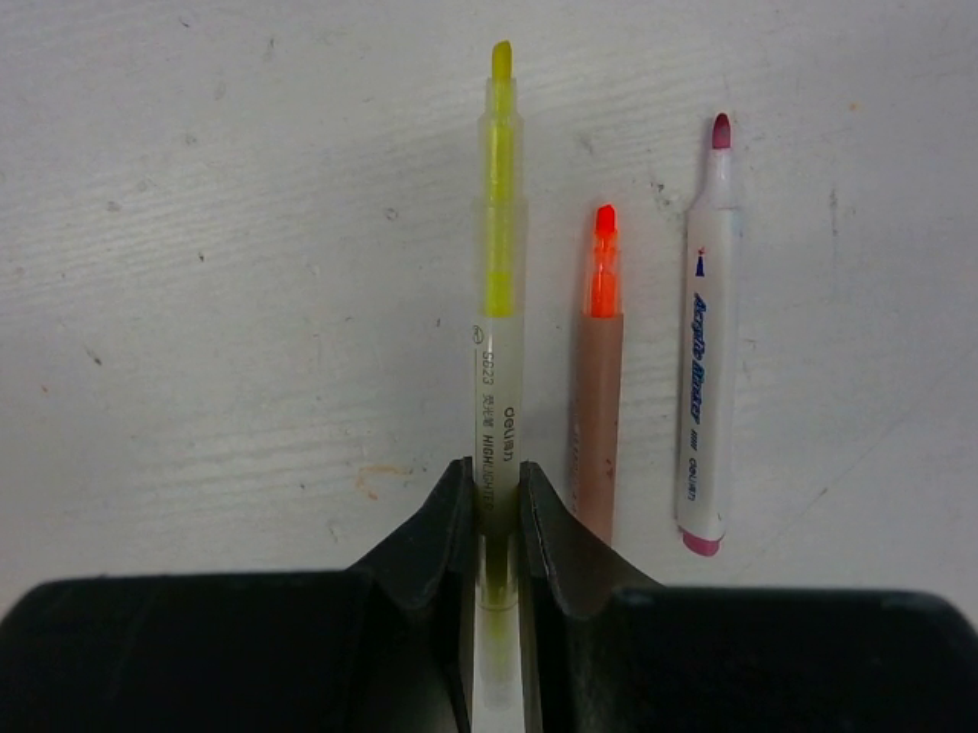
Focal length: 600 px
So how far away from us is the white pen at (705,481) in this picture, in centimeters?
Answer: That's 15.8 centimeters.
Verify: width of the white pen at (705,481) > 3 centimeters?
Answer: No
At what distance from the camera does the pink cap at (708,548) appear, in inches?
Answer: That's 6.4 inches.
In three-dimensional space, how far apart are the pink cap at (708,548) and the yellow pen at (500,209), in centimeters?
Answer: That's roughly 10.5 centimeters.
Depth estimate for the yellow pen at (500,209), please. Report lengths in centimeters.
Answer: Somewhere near 13.9 centimeters.
